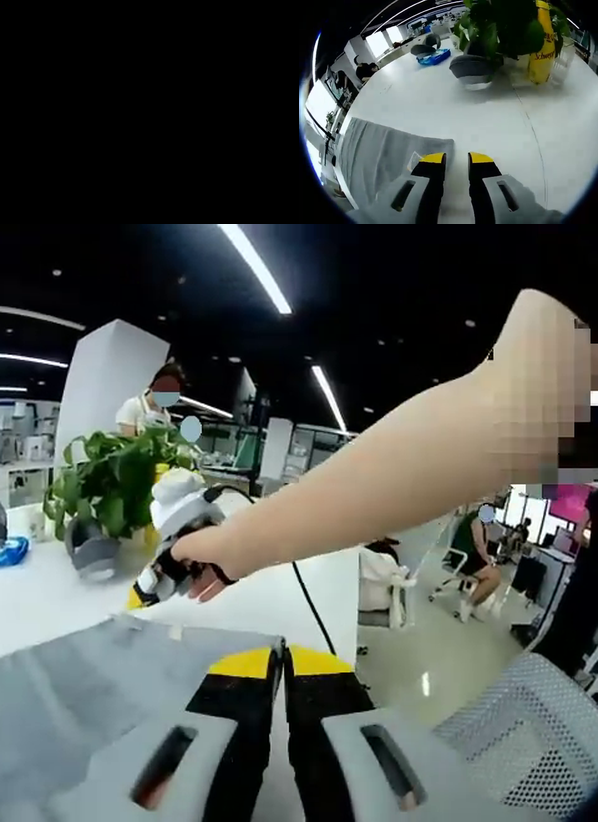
Prompt: Depth to the blue packet located at (x=433, y=57), please. Report lengths in inches.
Response: about 13.9 inches

Prompt: Depth to the grey pot located at (x=474, y=67), please. Report lengths in inches.
Response: about 6.8 inches

Prompt: Depth to the towel located at (x=378, y=149), please. Report lengths in inches.
Response: about 7.3 inches

Prompt: Depth to the spot at pixel (x=421, y=125), please. Report lengths in inches.
Response: about 7.9 inches

Prompt: Depth to the spot at pixel (x=467, y=80), please. Report lengths in inches.
Response: about 7.9 inches

